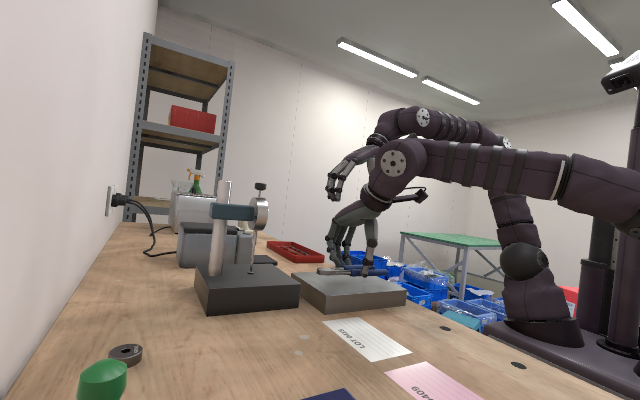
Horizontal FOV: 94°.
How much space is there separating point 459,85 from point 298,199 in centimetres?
278.4

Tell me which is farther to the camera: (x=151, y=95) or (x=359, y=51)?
(x=359, y=51)

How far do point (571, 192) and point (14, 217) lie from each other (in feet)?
2.132

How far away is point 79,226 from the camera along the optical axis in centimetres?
50.5

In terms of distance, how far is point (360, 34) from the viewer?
3215 mm

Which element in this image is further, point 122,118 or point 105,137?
point 122,118

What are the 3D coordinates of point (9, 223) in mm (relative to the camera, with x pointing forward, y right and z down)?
(240, -251, 19)

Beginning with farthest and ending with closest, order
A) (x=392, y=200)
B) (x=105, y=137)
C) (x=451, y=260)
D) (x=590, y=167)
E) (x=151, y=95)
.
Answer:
1. (x=451, y=260)
2. (x=151, y=95)
3. (x=105, y=137)
4. (x=392, y=200)
5. (x=590, y=167)

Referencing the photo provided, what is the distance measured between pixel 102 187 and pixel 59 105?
454 mm

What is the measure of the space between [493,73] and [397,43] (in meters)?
1.399

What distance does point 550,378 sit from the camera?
1.291 ft

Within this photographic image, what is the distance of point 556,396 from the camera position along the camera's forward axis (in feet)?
1.160

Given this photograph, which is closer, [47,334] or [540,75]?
[47,334]

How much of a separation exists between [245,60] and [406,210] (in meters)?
3.366

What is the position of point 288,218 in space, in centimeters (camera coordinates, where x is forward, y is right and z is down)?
(398.2, -42.2, 24.8)

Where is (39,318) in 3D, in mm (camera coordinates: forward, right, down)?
(345, -325, 137)

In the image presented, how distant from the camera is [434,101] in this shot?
4.916 m

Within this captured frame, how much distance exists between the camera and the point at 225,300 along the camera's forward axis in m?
0.472

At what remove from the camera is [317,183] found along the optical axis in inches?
164.26

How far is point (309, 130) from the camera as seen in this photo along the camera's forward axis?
4.060 meters

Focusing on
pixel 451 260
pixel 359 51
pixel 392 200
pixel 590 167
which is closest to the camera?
pixel 590 167

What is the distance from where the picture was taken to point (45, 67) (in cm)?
27.8

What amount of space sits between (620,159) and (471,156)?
5248 millimetres
